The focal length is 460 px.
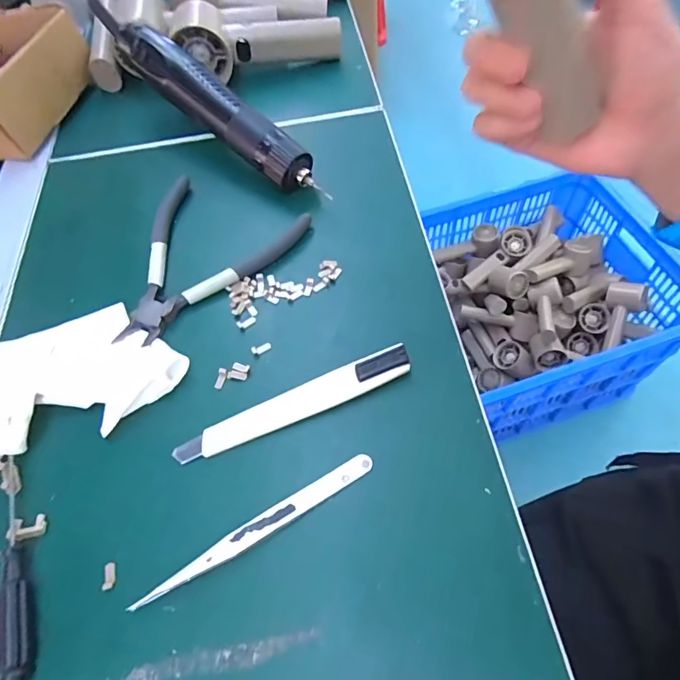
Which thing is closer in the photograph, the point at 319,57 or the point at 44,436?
the point at 44,436

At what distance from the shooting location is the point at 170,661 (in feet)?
0.682

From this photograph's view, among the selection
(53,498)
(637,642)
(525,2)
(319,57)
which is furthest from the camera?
(319,57)

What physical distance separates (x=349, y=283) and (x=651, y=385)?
2.817ft

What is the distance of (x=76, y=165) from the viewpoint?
39.8 cm

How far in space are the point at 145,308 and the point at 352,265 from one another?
0.142 metres

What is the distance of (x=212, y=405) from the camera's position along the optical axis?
0.272m

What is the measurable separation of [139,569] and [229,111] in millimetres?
316

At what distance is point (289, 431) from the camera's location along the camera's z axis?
259 millimetres

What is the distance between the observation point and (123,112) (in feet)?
1.426

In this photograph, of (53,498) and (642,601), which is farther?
(642,601)

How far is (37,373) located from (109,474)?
0.080 metres

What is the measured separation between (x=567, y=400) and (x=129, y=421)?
2.706ft

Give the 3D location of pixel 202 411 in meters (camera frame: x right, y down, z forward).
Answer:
(-0.081, 0.043, 0.270)

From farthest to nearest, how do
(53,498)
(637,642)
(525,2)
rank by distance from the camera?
(637,642), (53,498), (525,2)

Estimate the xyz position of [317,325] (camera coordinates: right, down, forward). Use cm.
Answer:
(-1.5, -0.9, 29.5)

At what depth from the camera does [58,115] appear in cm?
42.1

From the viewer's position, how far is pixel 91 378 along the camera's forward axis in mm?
279

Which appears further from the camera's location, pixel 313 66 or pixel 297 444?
pixel 313 66

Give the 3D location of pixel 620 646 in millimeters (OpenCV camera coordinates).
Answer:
(170, 185, 276)

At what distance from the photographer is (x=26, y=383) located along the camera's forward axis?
272 mm

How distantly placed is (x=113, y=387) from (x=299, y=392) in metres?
0.114

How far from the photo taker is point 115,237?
1.168ft
